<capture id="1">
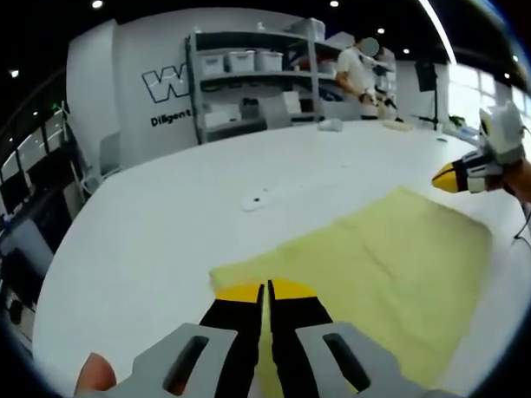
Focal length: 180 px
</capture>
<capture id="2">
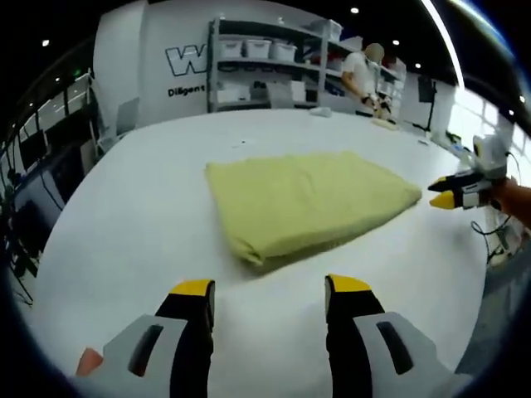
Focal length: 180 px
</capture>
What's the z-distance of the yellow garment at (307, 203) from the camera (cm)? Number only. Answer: 21.8
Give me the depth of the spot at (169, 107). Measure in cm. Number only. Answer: 191.4
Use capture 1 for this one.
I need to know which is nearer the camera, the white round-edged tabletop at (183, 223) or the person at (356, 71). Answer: white round-edged tabletop
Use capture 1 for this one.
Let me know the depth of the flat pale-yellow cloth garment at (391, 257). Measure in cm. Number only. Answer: 16.3
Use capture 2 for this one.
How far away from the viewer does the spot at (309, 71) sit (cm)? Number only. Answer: 243.5
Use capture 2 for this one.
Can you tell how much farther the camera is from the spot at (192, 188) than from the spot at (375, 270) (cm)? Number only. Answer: 11.0
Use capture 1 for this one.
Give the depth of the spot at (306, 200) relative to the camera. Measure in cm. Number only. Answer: 29.5
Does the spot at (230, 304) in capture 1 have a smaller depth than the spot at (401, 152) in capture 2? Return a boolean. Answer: True
